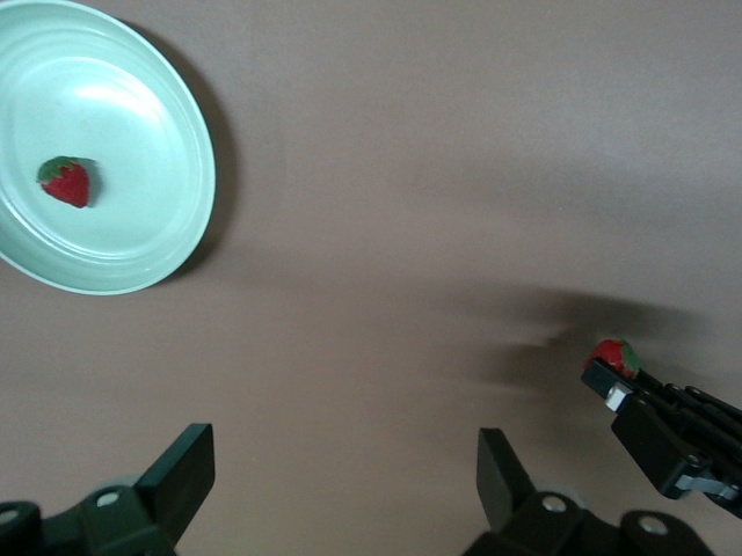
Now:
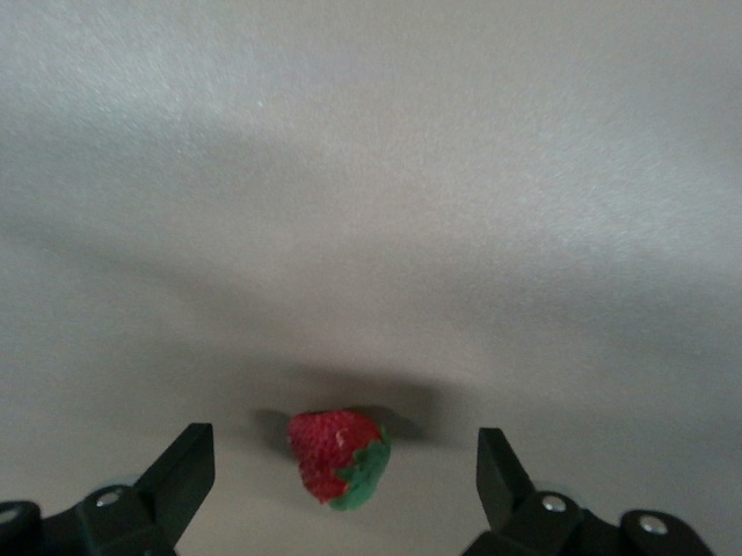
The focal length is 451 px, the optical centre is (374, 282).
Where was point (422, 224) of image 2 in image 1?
[631, 248]
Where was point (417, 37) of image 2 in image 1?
[630, 174]
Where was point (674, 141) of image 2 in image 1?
out of view
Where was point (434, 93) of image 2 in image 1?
[636, 195]
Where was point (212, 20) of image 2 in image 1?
[543, 179]
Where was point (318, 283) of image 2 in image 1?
[585, 278]
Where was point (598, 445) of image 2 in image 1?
[711, 333]
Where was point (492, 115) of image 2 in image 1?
[662, 200]
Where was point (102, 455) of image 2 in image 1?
[487, 362]
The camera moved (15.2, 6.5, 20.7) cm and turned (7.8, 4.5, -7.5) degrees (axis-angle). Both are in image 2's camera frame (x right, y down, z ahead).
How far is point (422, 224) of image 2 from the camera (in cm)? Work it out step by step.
Same point in image 1: (631, 248)
Lens distortion: small
Without the rotation = (631, 248) rotated by (-7.8, -4.5, 7.5) degrees = (585, 340)
Shift in x = 585 - 422 = 163 px
Pixels from centre = 585 - 374 = 211 px
Depth = (focal length * move right - pixels from centre * move ahead) / shift = (451 * 15.2 - 211 * 20.7) / 163 = (6855.2 - 4367.7) / 163 = 2487.5 / 163 = 15.3 cm
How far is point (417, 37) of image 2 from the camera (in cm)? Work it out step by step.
Same point in image 1: (630, 174)
Lens distortion: small
Without the rotation = (630, 174) rotated by (-7.8, -4.5, 7.5) degrees = (588, 270)
Shift in y = 270 - 37 = 233 px
Pixels from centre = 270 - 282 = -12 px
Depth = (focal length * move down - pixels from centre * move ahead) / shift = (451 * 6.5 - (-12) * 20.7) / 233 = (2931.5 - (-248.4)) / 233 = 3179.9 / 233 = 13.6 cm
